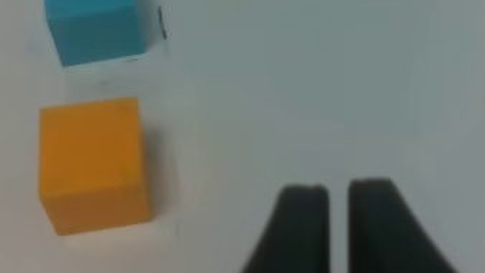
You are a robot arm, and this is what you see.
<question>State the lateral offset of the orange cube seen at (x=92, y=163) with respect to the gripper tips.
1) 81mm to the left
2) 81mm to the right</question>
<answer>1</answer>
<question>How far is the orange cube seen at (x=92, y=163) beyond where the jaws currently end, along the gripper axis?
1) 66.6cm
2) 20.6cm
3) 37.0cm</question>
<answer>2</answer>
